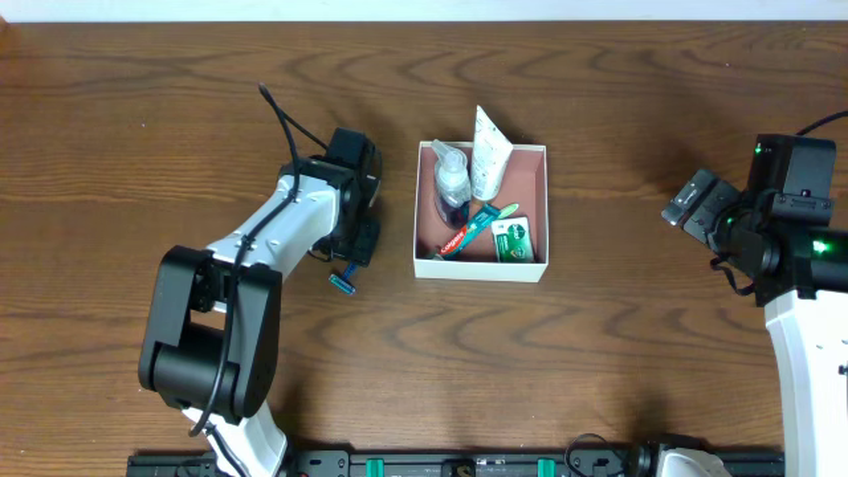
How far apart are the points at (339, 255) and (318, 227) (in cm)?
21.1
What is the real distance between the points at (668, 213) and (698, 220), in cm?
3.7
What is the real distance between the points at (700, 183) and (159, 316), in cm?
55.2
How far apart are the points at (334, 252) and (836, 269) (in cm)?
57.2
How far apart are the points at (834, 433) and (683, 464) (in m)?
0.254
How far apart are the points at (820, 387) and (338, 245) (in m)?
0.558
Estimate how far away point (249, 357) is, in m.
0.470
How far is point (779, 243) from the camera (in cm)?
47.5
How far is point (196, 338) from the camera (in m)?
0.491
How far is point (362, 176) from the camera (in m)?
0.761
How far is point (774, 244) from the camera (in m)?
0.475
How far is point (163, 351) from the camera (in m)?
0.482
